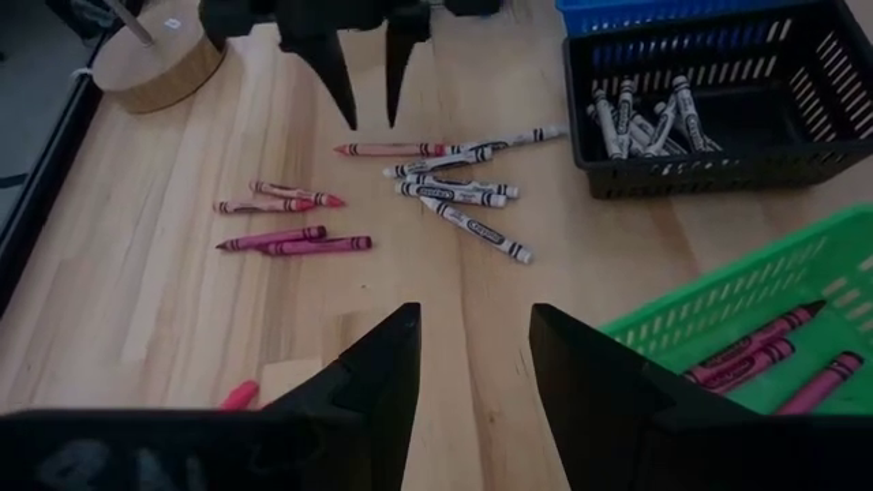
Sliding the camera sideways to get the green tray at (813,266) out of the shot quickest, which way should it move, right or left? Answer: left
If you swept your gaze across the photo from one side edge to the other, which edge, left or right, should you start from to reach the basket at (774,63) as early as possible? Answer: right
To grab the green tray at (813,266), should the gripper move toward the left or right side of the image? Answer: right
